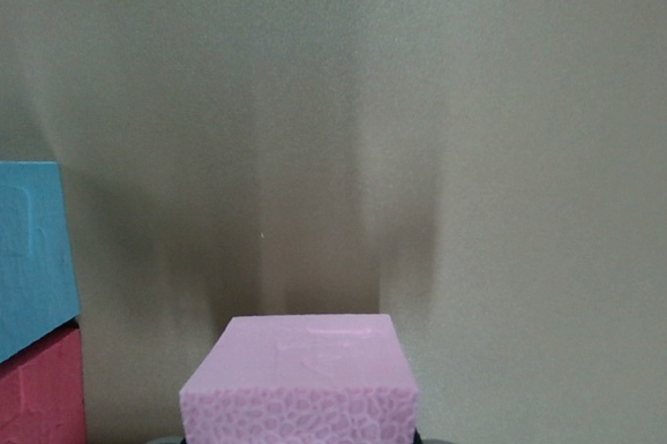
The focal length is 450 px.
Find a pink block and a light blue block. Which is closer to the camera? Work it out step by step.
Pink block: at (299, 405), depth ≈ 11.2 cm
Light blue block: at (19, 275), depth ≈ 14.7 cm
Compare the depths: 11.2 < 14.7
Closer: pink block
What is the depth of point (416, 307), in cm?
18.5
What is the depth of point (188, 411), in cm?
11.2
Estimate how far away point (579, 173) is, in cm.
17.5
